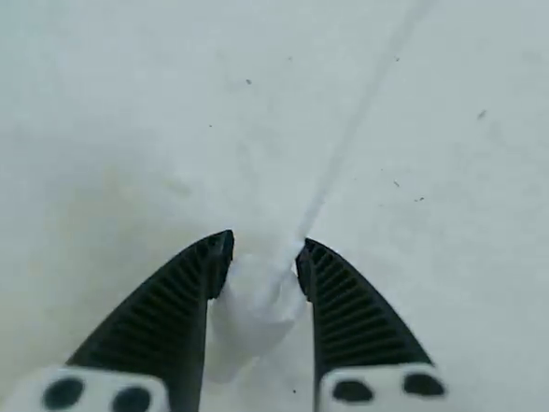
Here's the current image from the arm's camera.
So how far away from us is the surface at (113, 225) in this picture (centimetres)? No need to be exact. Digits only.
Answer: 16
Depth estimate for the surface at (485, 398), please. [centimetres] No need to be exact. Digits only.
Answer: 15
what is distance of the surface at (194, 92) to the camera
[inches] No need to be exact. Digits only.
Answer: 6
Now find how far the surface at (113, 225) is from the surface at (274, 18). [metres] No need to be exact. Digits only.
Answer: 0.09
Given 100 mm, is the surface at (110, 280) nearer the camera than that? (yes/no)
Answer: no
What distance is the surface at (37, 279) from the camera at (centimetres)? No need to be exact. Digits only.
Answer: 17
